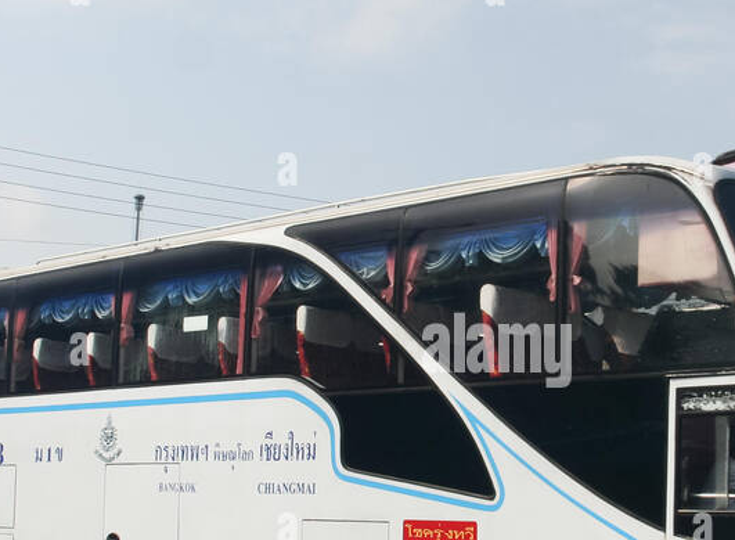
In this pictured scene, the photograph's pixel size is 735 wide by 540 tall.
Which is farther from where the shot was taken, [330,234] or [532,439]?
[330,234]

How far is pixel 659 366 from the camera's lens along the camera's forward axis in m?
8.40

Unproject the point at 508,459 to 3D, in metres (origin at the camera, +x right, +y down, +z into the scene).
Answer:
(0.92, 1.24, 9.05)

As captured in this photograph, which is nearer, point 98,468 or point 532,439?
point 532,439

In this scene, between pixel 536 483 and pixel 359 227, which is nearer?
pixel 536 483

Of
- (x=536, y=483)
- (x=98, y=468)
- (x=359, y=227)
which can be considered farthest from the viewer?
(x=98, y=468)

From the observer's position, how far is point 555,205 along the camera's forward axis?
9.11 m

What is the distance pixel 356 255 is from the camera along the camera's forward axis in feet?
34.1

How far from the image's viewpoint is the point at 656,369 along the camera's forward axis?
27.6ft

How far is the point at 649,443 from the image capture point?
835 centimetres

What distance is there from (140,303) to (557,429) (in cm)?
480

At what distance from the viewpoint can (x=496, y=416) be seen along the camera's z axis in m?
9.18

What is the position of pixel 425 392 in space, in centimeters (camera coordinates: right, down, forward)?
(40, 85, 966)

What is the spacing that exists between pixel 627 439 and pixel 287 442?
3.20m

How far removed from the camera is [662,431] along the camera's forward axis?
8.30 meters

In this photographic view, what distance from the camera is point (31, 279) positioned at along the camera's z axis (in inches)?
541

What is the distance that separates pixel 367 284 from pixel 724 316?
3.02m

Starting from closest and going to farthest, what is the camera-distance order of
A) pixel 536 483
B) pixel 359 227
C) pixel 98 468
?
pixel 536 483, pixel 359 227, pixel 98 468

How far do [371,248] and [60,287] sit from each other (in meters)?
4.17

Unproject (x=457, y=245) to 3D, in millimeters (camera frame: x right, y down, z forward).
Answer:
(624, -165, 9670)

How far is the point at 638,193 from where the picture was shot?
874 centimetres

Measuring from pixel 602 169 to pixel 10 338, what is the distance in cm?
706

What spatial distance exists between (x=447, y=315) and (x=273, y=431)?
2.02m
